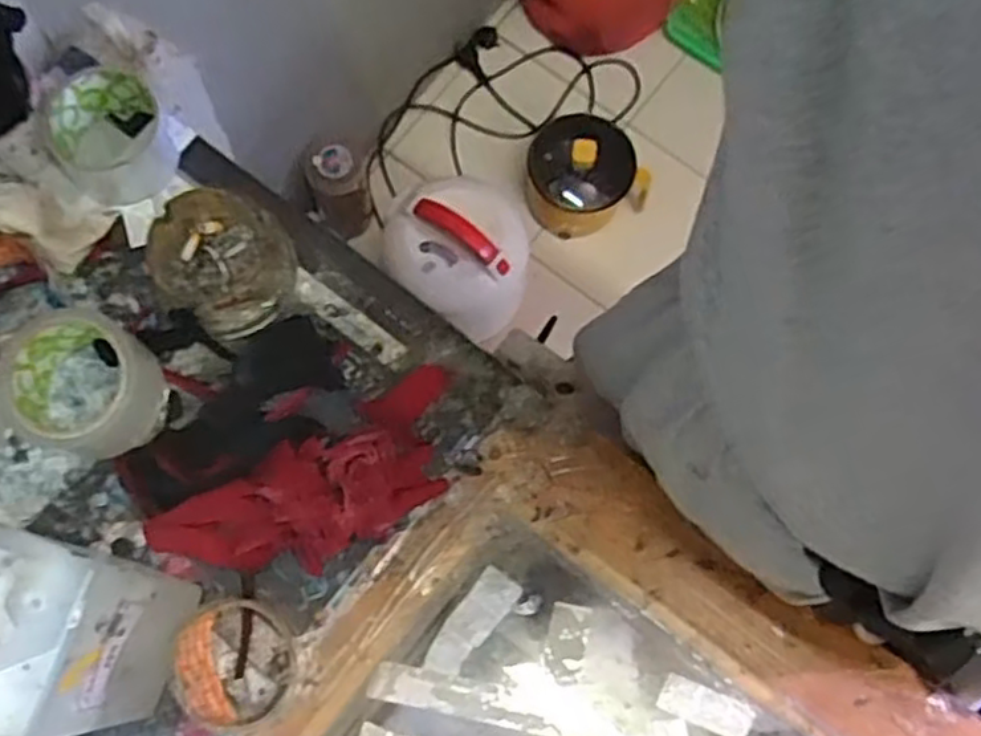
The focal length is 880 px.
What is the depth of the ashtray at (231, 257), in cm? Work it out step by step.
Edges: (156, 219), (286, 307)
True size: about 11.4 cm
Size in the image = sqrt((286 - 156)^2 + (307 - 219)^2) = 157 px
Distance = focal length * true size / size in the image = 880 * 11.4 / 157 = 63.9 cm
